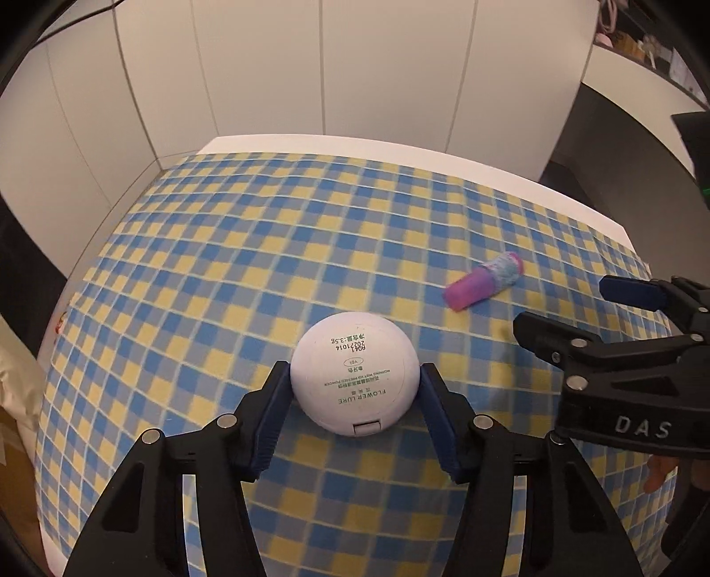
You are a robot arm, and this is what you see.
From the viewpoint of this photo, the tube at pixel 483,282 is 0.139 m away.
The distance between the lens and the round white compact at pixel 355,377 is 0.110 m.
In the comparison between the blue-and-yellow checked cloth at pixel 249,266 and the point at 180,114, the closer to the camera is the blue-and-yellow checked cloth at pixel 249,266.
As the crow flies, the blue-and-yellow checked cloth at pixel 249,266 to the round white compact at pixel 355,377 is 0.097 m.
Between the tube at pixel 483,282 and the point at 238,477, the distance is 0.145 m.
